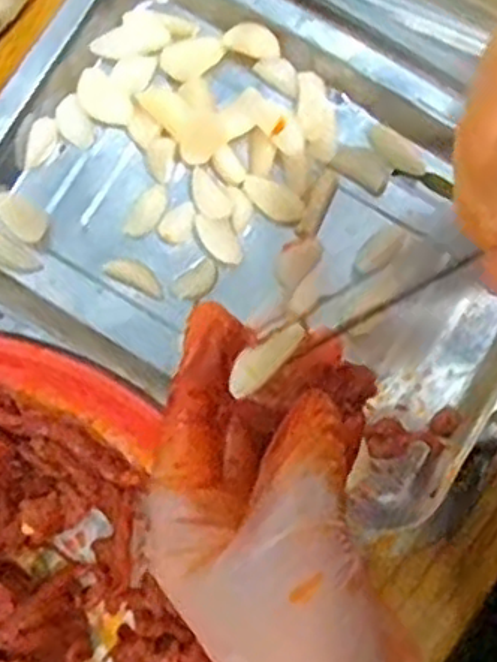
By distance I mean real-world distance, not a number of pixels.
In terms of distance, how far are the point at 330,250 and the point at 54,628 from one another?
19.2 cm

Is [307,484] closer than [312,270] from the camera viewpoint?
Yes

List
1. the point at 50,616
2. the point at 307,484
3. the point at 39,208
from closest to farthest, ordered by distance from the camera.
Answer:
1. the point at 307,484
2. the point at 50,616
3. the point at 39,208

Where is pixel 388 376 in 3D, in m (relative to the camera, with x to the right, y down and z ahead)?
(0.061, 0.020, 0.369)

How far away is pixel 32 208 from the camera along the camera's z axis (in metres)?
0.38

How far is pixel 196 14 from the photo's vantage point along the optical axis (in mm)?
382

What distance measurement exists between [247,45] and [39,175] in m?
0.11

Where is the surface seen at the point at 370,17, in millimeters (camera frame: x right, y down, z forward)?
(57, -145, 389)

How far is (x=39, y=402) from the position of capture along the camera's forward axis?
36.1 centimetres

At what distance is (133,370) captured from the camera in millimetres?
362

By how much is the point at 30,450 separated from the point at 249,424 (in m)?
0.11

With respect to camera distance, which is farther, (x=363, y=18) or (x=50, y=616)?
(x=363, y=18)

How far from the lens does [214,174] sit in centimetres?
37.3

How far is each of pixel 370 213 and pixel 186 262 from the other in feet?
0.28

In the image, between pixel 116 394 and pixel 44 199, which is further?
pixel 44 199

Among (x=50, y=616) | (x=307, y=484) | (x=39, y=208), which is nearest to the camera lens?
(x=307, y=484)

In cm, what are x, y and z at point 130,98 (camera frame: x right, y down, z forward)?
(-5.2, -10.2, 37.2)

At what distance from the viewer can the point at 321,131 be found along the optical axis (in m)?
0.37

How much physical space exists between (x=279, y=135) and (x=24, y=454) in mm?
170

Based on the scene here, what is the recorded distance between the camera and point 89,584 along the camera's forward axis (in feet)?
1.18

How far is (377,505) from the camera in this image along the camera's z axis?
0.35 m

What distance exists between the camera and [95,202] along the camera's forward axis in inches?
14.93
